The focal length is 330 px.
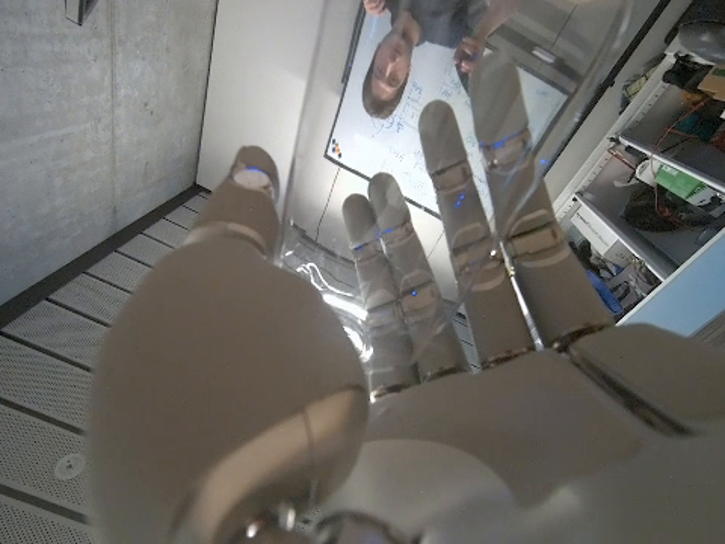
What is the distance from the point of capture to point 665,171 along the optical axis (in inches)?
55.71

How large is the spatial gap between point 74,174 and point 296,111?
121.1 centimetres

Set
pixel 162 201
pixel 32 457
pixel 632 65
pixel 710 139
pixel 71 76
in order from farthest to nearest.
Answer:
pixel 162 201
pixel 632 65
pixel 710 139
pixel 71 76
pixel 32 457

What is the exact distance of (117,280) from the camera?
1.619 metres

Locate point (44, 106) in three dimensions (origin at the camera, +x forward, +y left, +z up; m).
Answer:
(1.183, 1.114, 0.529)

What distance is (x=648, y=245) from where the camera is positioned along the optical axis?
5.236 ft

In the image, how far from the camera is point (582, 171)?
1.869 m

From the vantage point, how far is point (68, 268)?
1.539 m

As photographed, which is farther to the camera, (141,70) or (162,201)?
(162,201)

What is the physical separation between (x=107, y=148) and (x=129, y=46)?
413 millimetres

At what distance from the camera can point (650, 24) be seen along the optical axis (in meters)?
1.646

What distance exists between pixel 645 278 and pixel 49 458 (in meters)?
2.279

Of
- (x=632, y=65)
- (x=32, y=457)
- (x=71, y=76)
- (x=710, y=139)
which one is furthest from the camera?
(x=632, y=65)

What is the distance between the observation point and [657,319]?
1.213 metres

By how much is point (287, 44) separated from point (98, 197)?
125.8 cm

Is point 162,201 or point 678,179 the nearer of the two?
point 678,179

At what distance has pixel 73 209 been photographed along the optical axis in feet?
4.833

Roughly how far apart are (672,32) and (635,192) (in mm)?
670

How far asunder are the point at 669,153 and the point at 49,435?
291.7 cm

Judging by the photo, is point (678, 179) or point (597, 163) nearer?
point (678, 179)

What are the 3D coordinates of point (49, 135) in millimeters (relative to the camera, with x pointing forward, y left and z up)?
(1240, 1155, 460)

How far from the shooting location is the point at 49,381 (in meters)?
1.199

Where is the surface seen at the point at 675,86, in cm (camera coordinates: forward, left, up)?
(152.1, -137.0, 74.0)
